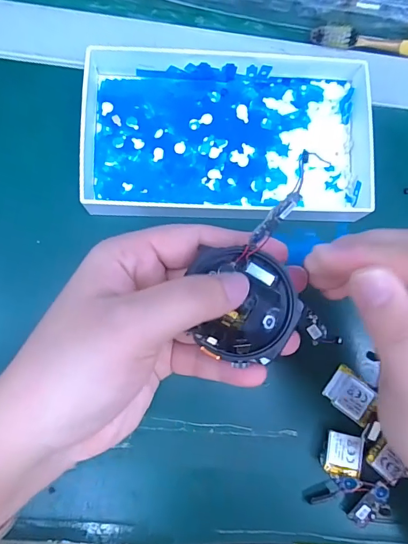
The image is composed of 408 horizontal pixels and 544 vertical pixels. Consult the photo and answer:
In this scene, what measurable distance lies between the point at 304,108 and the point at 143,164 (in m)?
0.113

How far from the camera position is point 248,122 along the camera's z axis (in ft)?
0.875

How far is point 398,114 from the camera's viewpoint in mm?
282

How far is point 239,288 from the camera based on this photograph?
0.556 ft

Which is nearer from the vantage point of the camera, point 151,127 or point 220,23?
point 151,127

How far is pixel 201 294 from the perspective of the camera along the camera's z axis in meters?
0.158

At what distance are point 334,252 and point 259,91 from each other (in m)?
0.161

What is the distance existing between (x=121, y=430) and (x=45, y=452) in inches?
1.42

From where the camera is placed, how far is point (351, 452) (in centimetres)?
23.9

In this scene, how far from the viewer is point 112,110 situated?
0.263 metres

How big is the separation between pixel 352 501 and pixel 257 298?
15.3 centimetres

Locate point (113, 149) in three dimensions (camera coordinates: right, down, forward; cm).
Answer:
(-5.9, -7.9, 26.1)

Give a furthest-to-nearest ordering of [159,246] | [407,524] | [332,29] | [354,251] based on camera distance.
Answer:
[332,29] > [407,524] > [159,246] > [354,251]

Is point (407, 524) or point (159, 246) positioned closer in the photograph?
point (159, 246)

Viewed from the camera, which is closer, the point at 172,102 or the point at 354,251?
the point at 354,251

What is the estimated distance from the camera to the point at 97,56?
0.255 m

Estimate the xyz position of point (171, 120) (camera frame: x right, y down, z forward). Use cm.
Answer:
(-2.2, -10.0, 26.6)

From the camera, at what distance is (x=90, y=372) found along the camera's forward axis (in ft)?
0.460

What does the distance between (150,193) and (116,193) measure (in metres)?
0.021

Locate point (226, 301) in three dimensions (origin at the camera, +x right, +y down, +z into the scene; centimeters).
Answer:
(0.9, 1.2, 16.3)

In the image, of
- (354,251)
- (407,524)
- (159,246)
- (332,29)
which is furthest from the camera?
(332,29)

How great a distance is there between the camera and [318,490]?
0.804 feet

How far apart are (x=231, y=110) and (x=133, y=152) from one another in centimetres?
7.1
